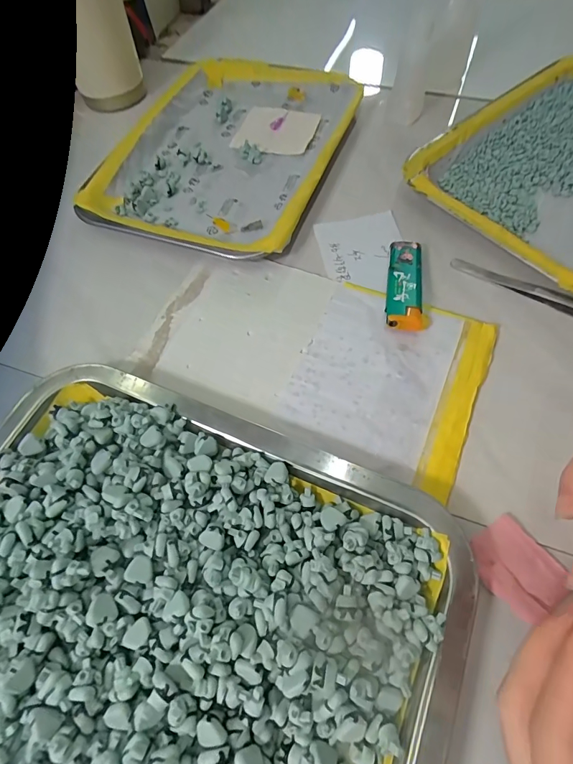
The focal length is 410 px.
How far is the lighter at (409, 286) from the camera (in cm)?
27.9
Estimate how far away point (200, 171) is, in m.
0.355
